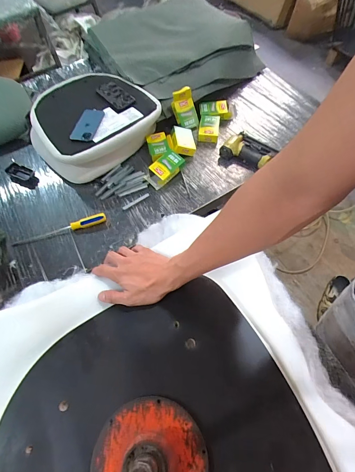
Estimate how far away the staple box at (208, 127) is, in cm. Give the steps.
Edge pixels: (208, 115), (208, 143)
Physical size across the line of sight: about 10.9 cm
Size in the image = 143 - 115 = 28 px
Focal length: about 280 px
Depth = focal length * physical size / size in the image = 280 * 10.9 / 28 = 109.0 cm
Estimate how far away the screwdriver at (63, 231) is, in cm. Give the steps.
Edge pixels: (13, 246), (105, 215)
Physical size across the line of sight: about 31.4 cm
Size in the image = sqrt((105 - 13)^2 + (246 - 215)^2) = 97 px
Depth = focal length * physical size / size in the image = 280 * 31.4 / 97 = 90.6 cm
